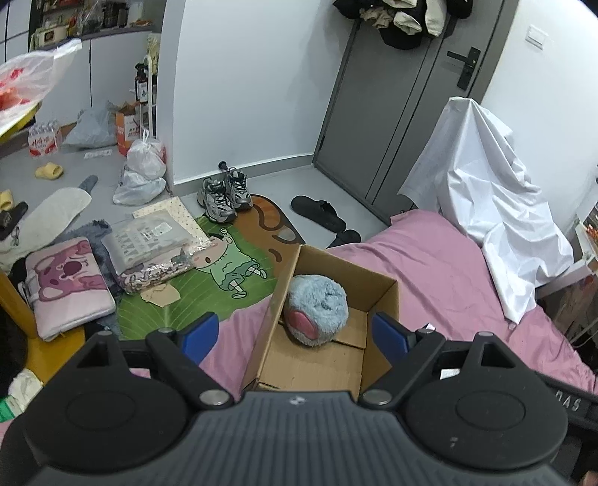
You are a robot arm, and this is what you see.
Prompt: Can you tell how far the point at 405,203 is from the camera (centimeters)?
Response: It's 130 centimeters away.

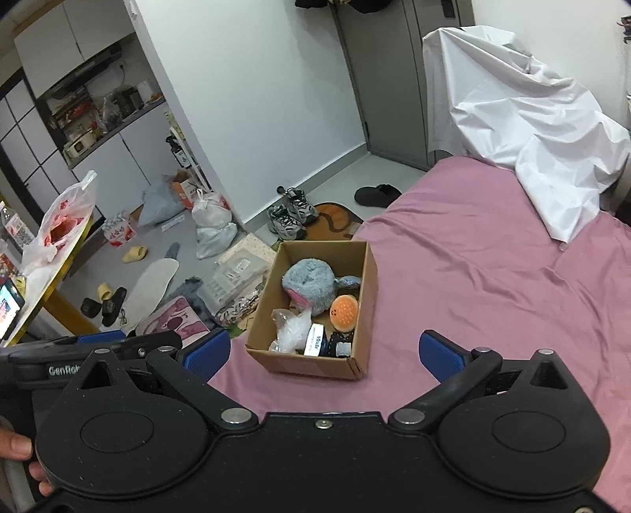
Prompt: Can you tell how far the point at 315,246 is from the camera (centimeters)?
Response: It's 48 centimeters away.

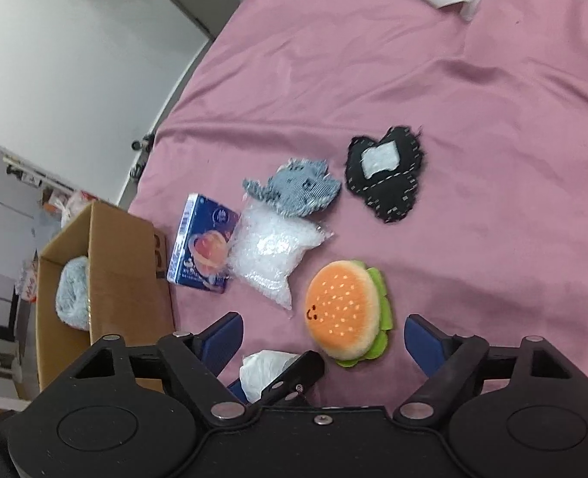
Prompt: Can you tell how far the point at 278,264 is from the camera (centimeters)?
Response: It's 21 centimeters away.

